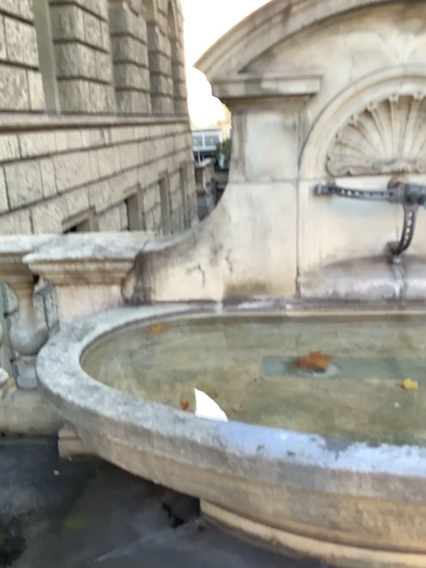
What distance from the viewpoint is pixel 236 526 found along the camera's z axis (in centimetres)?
252

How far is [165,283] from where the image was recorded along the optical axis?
2.99m

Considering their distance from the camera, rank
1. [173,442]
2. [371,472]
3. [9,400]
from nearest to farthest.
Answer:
[371,472] → [173,442] → [9,400]

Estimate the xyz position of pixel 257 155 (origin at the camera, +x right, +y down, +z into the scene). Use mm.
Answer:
(199, -574, 2798)

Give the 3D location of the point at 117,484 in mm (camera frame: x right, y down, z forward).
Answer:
(-444, 928, 2890)

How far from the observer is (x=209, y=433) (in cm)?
175

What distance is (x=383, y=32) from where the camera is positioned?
2.62 meters

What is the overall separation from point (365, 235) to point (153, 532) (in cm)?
162

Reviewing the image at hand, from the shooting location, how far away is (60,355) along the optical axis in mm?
2374

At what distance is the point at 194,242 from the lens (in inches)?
117

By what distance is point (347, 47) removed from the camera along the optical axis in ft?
8.67

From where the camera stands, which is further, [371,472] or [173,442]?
[173,442]

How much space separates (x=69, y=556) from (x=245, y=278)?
1403mm

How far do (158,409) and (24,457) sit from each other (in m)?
1.60

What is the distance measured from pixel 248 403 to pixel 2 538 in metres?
1.17

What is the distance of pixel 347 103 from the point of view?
2.74 meters

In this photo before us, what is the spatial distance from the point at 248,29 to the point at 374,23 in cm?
53

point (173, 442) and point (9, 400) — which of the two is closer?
point (173, 442)

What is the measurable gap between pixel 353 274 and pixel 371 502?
146cm

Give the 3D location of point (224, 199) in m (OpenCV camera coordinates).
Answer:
(0.05, -0.38, 2.84)

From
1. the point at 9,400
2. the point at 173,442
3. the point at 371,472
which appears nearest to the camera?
the point at 371,472

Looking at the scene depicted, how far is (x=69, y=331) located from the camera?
105 inches
